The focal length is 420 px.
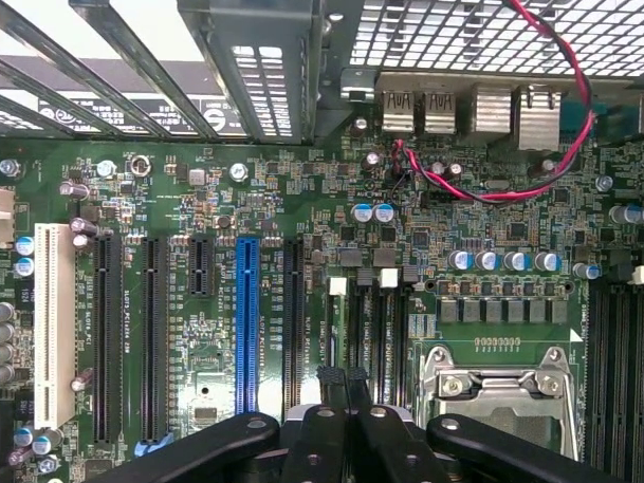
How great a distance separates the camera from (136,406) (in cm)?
18.6

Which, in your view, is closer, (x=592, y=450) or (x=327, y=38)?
(x=327, y=38)

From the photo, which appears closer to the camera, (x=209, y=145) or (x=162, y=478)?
(x=162, y=478)

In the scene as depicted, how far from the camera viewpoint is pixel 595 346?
191 mm

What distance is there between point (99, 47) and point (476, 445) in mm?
128

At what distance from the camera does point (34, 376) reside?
0.171 m

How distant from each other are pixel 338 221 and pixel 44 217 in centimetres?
13.1

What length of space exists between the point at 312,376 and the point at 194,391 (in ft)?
0.177

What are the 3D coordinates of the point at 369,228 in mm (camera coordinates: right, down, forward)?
(22, -6, 191)

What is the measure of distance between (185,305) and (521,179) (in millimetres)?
166

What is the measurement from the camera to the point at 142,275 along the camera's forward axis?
0.608 ft

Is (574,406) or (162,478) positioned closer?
(162,478)

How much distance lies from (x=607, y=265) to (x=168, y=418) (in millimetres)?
216

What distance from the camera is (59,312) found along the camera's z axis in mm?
174

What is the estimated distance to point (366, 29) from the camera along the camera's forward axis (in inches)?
4.95

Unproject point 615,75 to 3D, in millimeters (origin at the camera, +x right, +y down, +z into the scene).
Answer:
(111, -63, 156)

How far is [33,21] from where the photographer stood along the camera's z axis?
3.53 inches

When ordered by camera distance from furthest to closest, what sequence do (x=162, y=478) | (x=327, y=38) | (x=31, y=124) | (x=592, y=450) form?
1. (x=592, y=450)
2. (x=31, y=124)
3. (x=327, y=38)
4. (x=162, y=478)

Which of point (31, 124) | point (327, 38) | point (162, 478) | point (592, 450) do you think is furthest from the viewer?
point (592, 450)

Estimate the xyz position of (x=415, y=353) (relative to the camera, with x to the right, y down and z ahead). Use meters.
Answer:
(0.043, 0.052, 0.191)

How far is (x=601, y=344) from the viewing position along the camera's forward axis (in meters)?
0.191

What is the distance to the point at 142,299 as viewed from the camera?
0.609 ft

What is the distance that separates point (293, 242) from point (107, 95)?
0.087 meters
